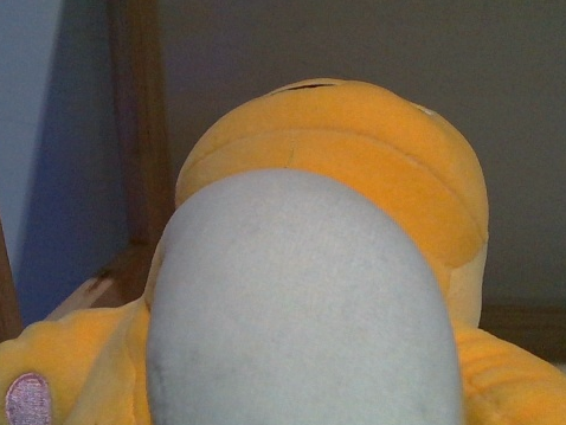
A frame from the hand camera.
How far away does the surface at <509, 360> sit from the point where this was shot? Round it.
=> Roughly 10cm from the viewpoint.
How far away does the surface at <139, 406> sit from the point where this was shot? Round it.
=> It's about 8cm away.
The surface at <153, 140> or the surface at <484, 391>: which one is nearer the camera?
=> It's the surface at <484, 391>.
